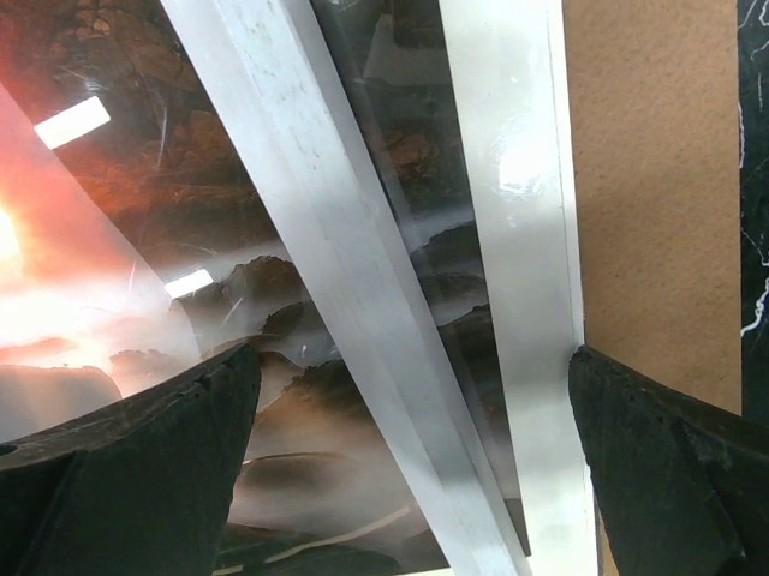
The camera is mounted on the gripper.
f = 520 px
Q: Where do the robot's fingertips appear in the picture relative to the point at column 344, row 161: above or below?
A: In the picture, the robot's fingertips are below the point at column 344, row 161.
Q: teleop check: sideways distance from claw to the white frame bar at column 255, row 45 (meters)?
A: From here, 0.029 m to the left.
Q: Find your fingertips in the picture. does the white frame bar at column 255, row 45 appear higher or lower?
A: The white frame bar at column 255, row 45 is higher in the picture.
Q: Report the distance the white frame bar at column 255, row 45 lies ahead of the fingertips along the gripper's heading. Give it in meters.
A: The white frame bar at column 255, row 45 is 0.018 m ahead.
